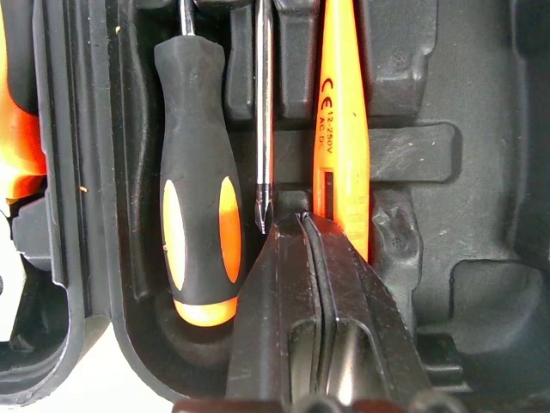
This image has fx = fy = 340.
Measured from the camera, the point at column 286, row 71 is 9.2 centimetres away.
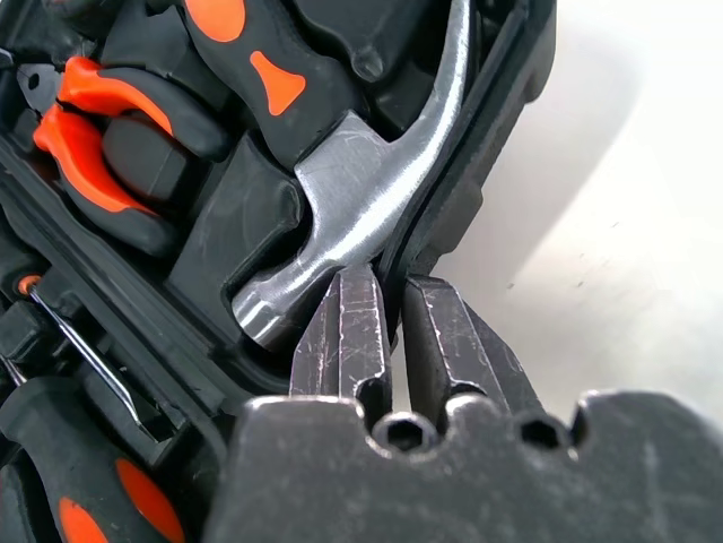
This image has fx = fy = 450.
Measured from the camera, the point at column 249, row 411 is 4.6 centimetres away.
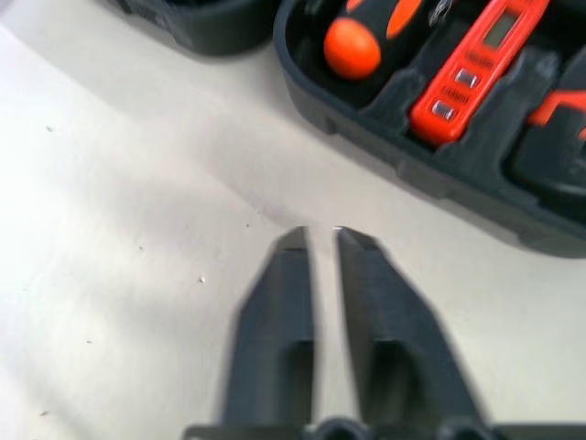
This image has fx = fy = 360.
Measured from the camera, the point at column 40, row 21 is 16.9 centimetres away.
